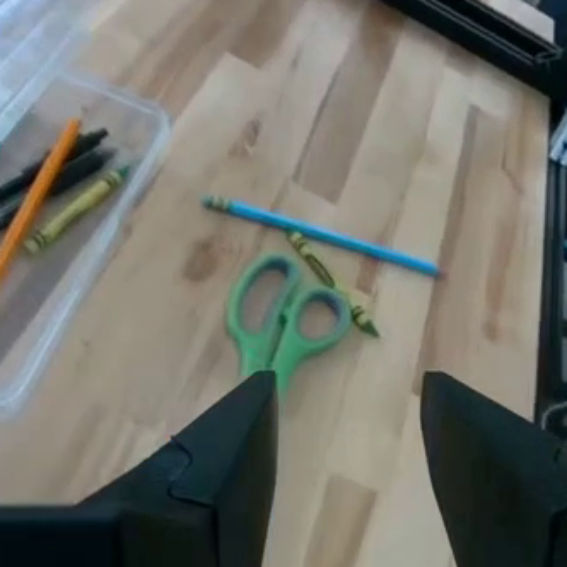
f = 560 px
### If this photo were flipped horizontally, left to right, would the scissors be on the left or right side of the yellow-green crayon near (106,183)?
left

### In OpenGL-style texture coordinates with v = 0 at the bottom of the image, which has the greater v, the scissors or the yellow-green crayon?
the yellow-green crayon

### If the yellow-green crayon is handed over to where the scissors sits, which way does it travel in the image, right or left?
right

